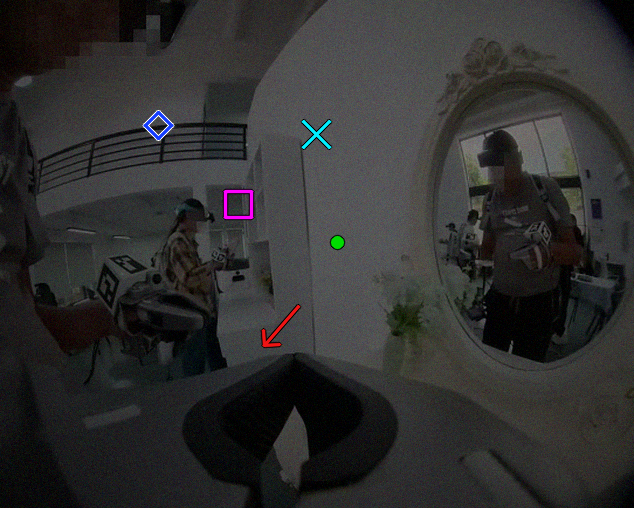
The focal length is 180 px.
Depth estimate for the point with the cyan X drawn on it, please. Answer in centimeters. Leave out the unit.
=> 87.9
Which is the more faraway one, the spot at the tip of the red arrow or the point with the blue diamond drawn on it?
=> point with the blue diamond drawn on it
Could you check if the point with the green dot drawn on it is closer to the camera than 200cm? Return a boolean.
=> True
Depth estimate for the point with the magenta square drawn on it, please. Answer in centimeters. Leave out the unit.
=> 387.4
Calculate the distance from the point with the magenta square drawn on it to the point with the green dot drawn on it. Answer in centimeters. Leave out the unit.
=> 379.8
